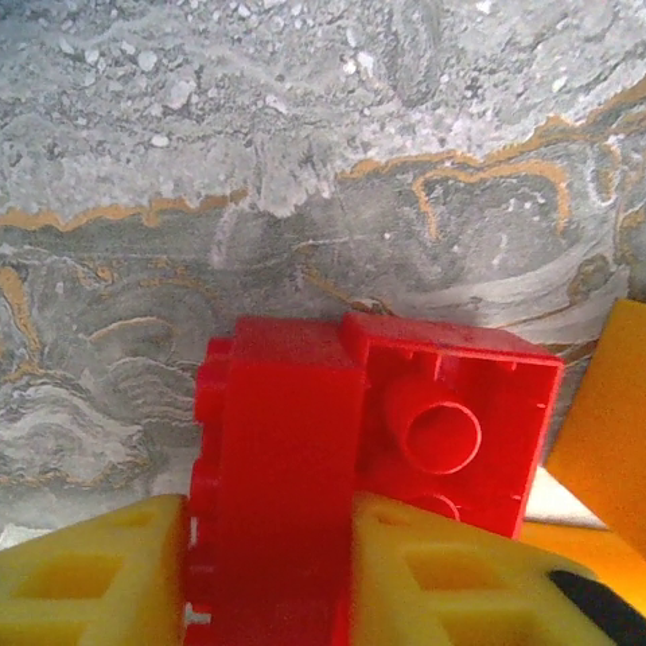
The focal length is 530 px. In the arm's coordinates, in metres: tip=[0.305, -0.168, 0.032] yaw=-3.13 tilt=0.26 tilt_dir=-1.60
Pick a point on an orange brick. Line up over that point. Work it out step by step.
Orange brick: pixel (623, 431)
Going straight down, the gripper lands at: (260, 522)
Error right in the picture ~ 0.065 m
Error up in the picture ~ 0.016 m
Picture right, in the arm's axes = (cos(yaw), sin(yaw)) = (cos(-3.13), sin(-3.13)) = (-1.000, -0.012)
Picture up, in the arm's axes = (-sin(yaw), cos(yaw)) = (0.012, -1.000)
Move = error right * picture right + error up * picture up = 0.065 * (-1.000, -0.012) + 0.016 * (0.012, -1.000) = (-0.065, -0.017) m
New position = tip + move = (0.305, -0.168) + (-0.065, -0.017) = (0.240, -0.185) m
Length of the move = sqrt((-0.065)**2 + (-0.017)**2) = 0.067 m
Already lined up (within 0.02 m)? 0.067 >= 0.02, so no
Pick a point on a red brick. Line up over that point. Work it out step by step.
Red brick: pixel (280, 459)
Going straight down, the gripper lands at: (260, 522)
Error right in the picture ~ 0.002 m
Error up in the picture ~ 0.019 m
Picture right, in the arm's axes = (cos(yaw), sin(yaw)) = (cos(-3.13), sin(-3.13)) = (-1.000, -0.012)
Picture up, in the arm's axes = (-sin(yaw), cos(yaw)) = (0.012, -1.000)
Move = error right * picture right + error up * picture up = 0.002 * (-1.000, -0.012) + 0.019 * (0.012, -1.000) = (-0.002, -0.019) m
New position = tip + move = (0.305, -0.168) + (-0.002, -0.019) = (0.303, -0.187) m
Length of the move = sqrt((-0.002)**2 + (-0.019)**2) = 0.019 m
Already lined up (within 0.02 m)? 0.019 < 0.02, so yes
